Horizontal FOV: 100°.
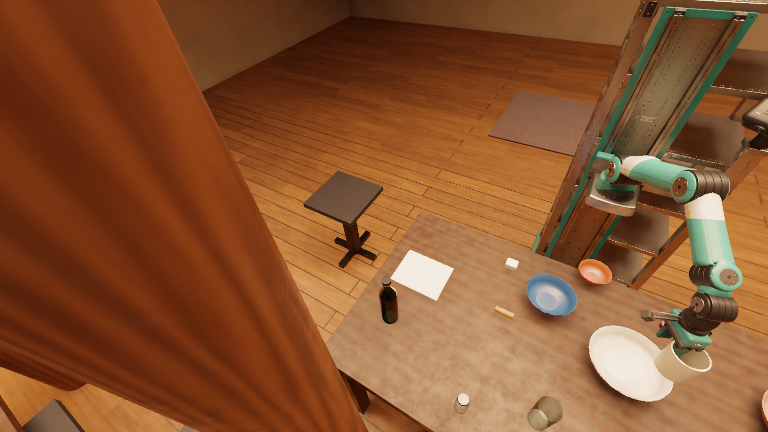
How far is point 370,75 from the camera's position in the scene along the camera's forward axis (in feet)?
15.35

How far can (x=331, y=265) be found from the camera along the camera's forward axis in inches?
95.14

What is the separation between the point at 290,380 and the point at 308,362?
0.05 metres

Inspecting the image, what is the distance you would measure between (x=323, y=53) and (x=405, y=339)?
5.35 m

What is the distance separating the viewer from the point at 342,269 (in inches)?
93.90

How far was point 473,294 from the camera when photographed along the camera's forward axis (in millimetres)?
1338

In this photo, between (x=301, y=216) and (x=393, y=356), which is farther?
(x=301, y=216)

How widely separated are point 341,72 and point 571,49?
3.44 metres

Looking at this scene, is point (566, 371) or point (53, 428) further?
point (53, 428)

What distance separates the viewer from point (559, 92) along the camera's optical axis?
3971 millimetres

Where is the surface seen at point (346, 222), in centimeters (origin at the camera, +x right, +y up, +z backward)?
(-21.6, -3.7, -186.5)

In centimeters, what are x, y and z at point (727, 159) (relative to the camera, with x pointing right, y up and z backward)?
(126.0, 20.7, -118.9)

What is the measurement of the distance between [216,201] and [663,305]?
1.60 meters

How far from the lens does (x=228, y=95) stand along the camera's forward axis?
14.888ft

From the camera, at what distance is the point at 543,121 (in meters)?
3.52

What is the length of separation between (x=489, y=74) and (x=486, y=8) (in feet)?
5.94

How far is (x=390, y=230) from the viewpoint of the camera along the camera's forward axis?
2615 millimetres

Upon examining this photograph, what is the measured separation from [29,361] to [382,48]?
213.54 inches

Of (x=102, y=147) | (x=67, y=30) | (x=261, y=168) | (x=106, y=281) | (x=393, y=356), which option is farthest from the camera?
(x=261, y=168)

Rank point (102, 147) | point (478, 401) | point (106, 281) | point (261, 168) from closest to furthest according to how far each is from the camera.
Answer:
point (102, 147) → point (106, 281) → point (478, 401) → point (261, 168)

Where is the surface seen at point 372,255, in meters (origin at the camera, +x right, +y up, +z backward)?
(-0.083, -0.285, -2.343)

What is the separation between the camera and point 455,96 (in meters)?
4.08

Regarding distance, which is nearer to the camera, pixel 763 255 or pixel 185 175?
pixel 185 175
